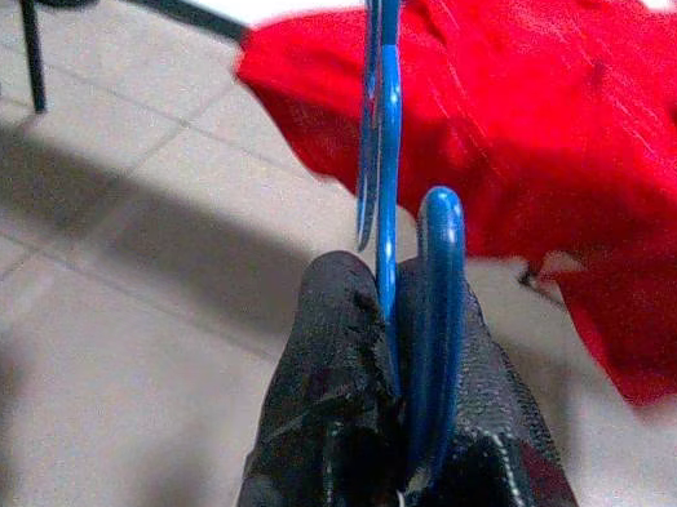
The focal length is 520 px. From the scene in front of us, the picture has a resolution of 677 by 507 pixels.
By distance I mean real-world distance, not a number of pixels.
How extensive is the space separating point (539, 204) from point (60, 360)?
33.15 inches

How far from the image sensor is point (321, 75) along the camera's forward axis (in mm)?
293

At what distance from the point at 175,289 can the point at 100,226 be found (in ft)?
0.726

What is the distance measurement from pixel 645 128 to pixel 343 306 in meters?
0.285

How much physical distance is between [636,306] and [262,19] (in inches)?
11.46

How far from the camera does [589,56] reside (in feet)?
1.062

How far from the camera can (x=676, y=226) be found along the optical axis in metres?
0.280

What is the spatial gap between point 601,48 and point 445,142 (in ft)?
0.464

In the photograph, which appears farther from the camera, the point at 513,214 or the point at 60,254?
the point at 60,254

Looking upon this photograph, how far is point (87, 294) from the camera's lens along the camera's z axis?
952mm

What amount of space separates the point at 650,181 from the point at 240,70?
0.767 feet

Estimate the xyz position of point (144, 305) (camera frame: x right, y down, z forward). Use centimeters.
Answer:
(-36.4, 9.7, 97.6)

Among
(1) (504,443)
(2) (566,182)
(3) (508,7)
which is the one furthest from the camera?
(3) (508,7)

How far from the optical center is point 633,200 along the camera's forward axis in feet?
0.921

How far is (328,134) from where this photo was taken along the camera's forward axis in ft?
1.041

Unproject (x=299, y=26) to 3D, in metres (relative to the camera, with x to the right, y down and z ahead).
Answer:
(-0.023, -0.130, 0.293)

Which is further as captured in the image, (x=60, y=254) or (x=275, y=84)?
(x=60, y=254)

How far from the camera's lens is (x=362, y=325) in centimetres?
6.9

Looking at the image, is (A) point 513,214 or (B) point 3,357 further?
(B) point 3,357

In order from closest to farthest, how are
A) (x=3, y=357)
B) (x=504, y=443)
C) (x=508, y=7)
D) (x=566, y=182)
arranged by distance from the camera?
(x=504, y=443) < (x=566, y=182) < (x=508, y=7) < (x=3, y=357)

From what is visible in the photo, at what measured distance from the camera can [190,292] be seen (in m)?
1.023

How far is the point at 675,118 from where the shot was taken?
12.15 inches

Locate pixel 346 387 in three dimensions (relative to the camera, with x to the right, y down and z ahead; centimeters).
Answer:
(0.1, 1.5, 6.0)
